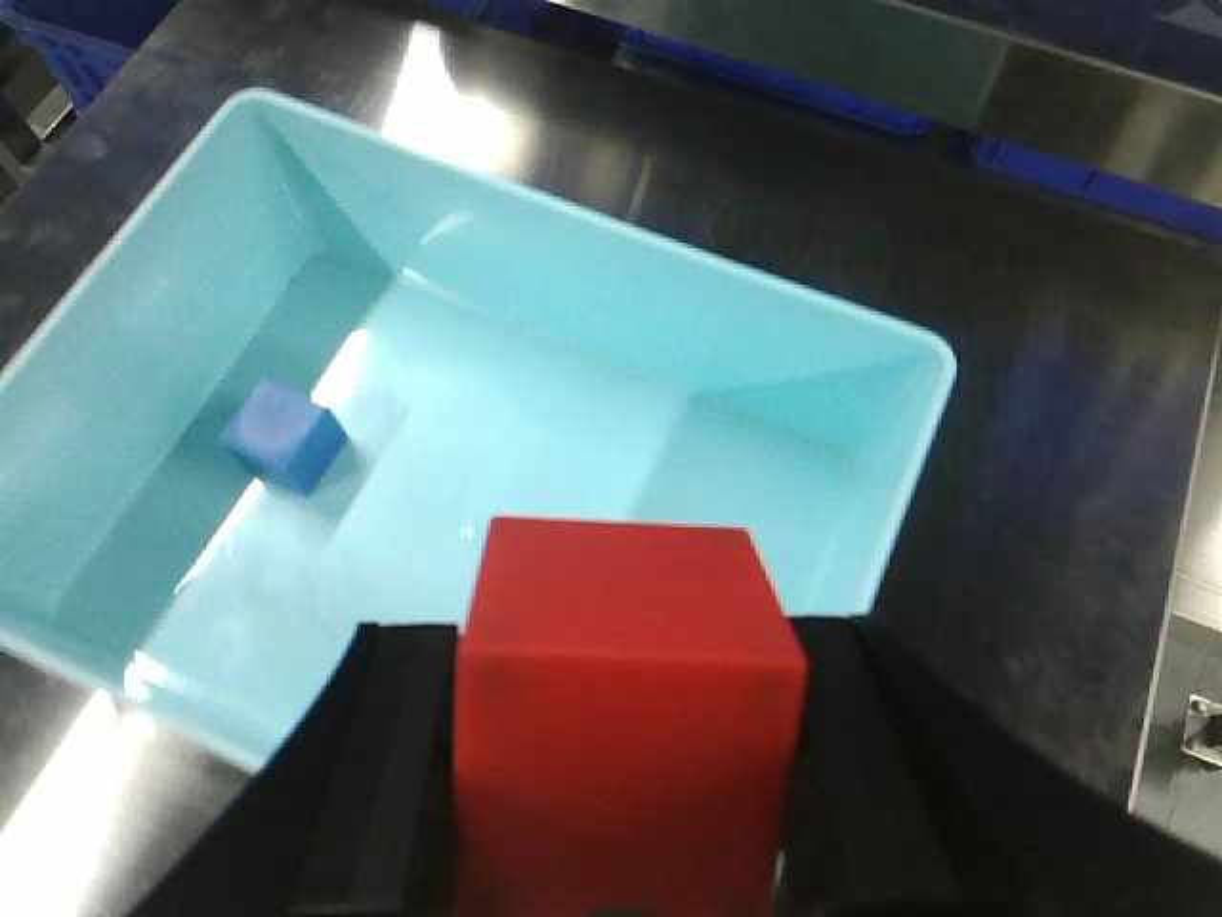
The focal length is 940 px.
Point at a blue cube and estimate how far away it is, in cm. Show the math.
Position in the image: (287, 438)
Edges: (241, 407), (327, 465)
Apparent size = √((327 − 241)² + (465 − 407)²) = 104 px
Physical size ≈ 4.4 cm
Distance = focal length × physical size / apparent size = 940 × 4.4 / 104 = 39.8 cm
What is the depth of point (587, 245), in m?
0.389
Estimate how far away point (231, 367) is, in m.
0.454
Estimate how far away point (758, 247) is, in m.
0.494
